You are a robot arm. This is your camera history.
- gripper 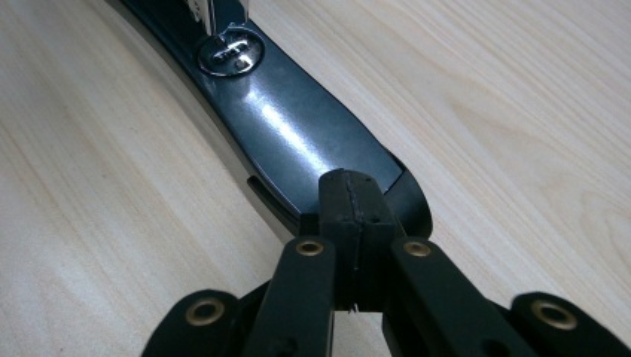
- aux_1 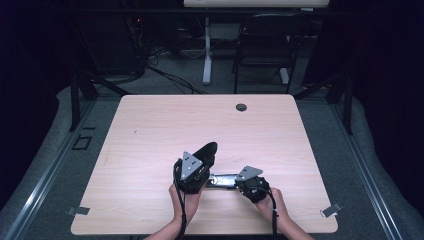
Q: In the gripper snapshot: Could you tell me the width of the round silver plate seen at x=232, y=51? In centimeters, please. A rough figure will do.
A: 3
